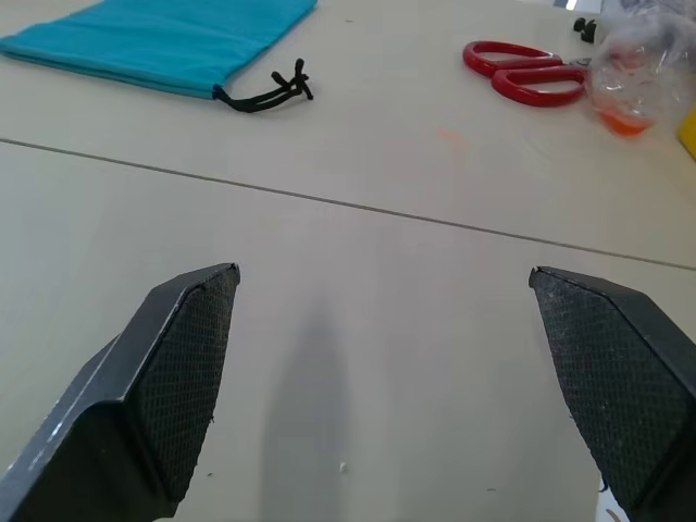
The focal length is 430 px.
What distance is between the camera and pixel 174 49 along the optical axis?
31.6 cm

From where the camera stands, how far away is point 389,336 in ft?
0.517

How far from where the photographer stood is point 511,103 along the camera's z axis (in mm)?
331

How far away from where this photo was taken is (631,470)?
6.6cm

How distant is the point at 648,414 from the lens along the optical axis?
2.46 inches

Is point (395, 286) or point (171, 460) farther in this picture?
point (395, 286)

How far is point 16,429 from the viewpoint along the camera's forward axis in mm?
119

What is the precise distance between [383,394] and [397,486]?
2.9cm

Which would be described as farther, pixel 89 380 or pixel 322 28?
pixel 322 28

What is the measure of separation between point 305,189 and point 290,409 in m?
0.117

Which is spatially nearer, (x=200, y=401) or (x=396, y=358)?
(x=200, y=401)

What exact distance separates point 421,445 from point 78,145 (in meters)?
0.222

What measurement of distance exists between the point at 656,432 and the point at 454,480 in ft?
0.241

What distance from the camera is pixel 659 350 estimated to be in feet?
0.205

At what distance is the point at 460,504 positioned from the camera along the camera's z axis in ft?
0.386

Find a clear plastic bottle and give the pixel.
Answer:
(642, 67)

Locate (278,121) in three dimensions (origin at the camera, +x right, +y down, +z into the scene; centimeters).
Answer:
(-3.9, -8.6, 26.4)

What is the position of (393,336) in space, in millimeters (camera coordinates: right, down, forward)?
(19, 28, 158)
